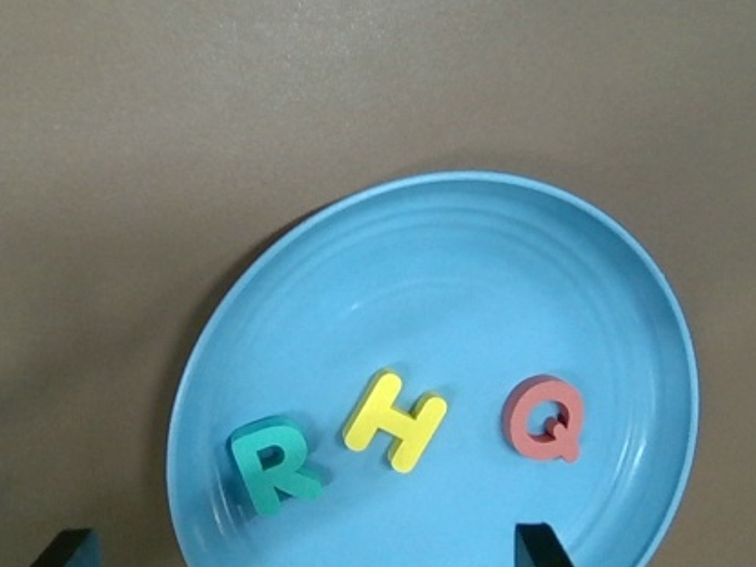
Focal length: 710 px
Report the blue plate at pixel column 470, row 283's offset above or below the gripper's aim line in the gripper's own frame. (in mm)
46 millimetres up.
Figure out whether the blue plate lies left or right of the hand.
Right.
